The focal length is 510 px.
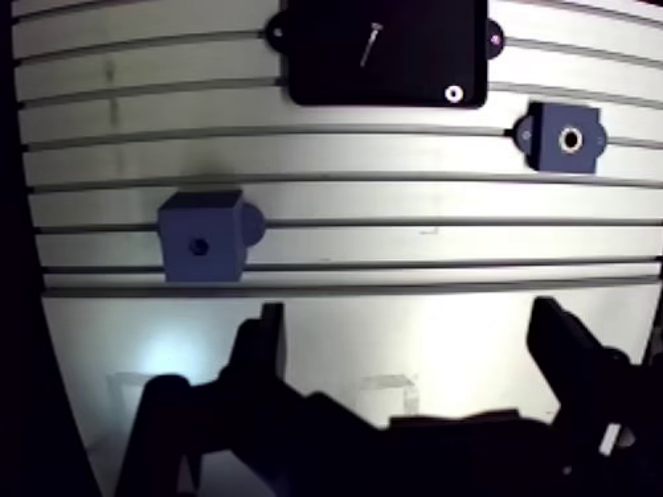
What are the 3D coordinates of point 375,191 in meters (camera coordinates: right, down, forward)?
(0.046, -0.060, 0.532)

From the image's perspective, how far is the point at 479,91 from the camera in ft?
1.604

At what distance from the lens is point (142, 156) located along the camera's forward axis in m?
0.508

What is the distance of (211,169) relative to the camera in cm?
51.7

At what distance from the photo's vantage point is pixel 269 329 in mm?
145

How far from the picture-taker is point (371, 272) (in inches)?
22.22

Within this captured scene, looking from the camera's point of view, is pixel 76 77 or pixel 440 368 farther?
pixel 440 368

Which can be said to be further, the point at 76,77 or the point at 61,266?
the point at 61,266

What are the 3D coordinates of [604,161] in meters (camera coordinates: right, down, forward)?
(0.321, -0.102, 0.530)

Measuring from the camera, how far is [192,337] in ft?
1.856

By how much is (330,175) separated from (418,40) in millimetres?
169

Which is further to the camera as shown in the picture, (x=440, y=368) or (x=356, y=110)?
(x=440, y=368)

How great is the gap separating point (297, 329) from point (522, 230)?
0.921ft

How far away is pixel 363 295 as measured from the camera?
558 mm

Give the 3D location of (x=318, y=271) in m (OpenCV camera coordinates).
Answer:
(-0.015, 0.025, 0.560)

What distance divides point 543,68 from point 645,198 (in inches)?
8.56

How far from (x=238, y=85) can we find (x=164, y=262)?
19.3cm

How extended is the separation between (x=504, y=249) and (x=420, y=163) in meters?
0.144

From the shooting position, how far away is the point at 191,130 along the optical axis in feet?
1.657

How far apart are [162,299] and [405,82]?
1.154 ft

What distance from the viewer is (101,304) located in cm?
54.8
